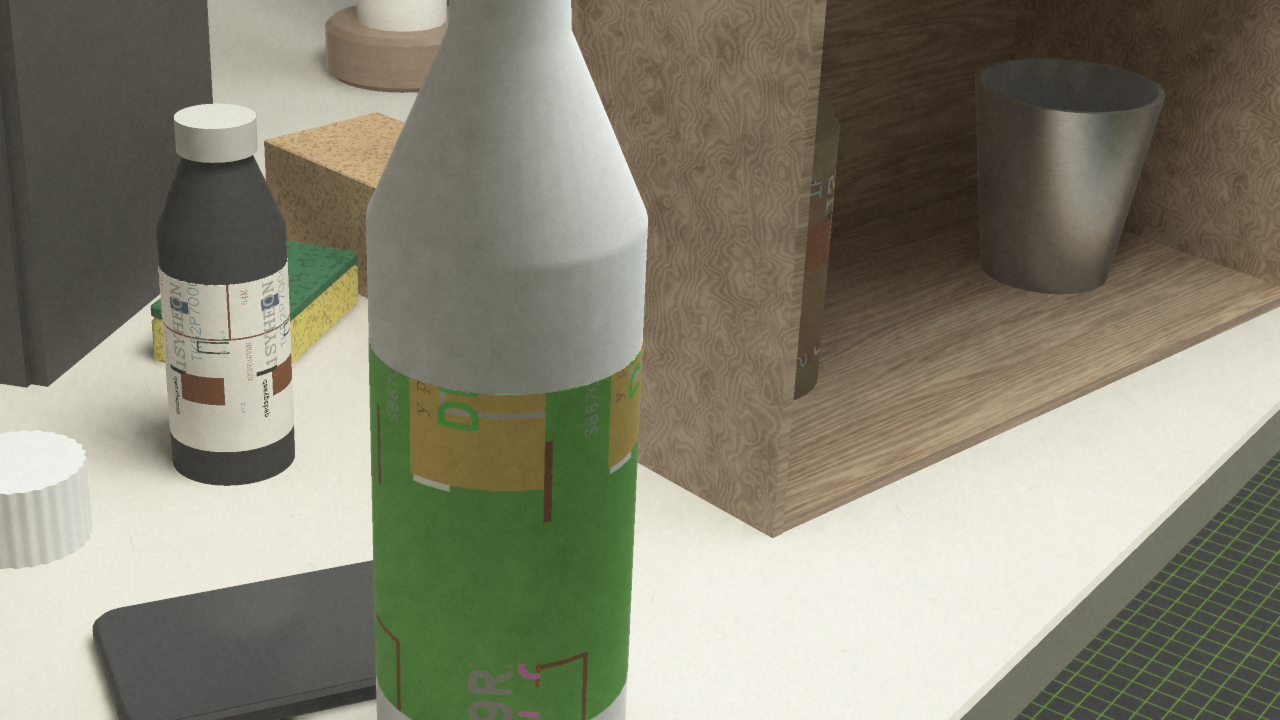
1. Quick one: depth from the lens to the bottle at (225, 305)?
Approximately 72.5cm.
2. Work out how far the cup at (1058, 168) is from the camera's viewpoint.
It's roughly 91.6cm from the lens.
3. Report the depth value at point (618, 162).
50.9cm, roughly.
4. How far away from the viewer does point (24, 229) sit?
It's roughly 79.9cm from the lens.
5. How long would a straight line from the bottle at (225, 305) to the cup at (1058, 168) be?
Around 40.9cm.
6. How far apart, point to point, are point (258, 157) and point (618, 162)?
63.3cm or so.
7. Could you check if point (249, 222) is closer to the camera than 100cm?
Yes.
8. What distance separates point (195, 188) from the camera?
Looks like 71.4cm.
